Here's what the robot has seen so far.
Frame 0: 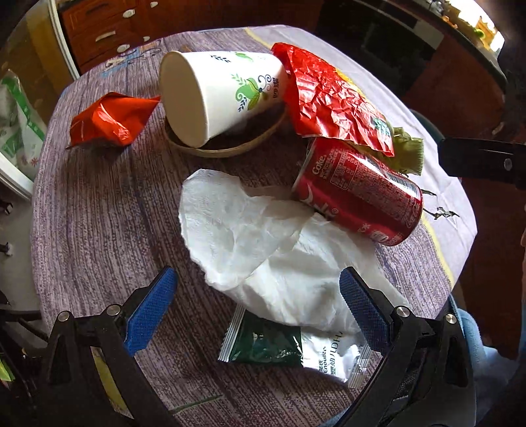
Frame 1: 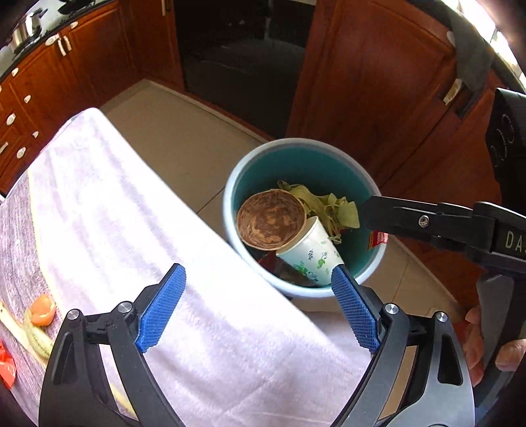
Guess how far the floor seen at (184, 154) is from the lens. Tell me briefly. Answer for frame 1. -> Looks like 791 mm.
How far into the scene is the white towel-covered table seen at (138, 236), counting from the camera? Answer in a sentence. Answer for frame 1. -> It's 161 mm away.
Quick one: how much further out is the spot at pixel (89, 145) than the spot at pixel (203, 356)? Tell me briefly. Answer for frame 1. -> by 82 mm
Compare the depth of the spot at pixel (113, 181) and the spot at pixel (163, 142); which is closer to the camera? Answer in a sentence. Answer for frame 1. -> The spot at pixel (113, 181) is in front.
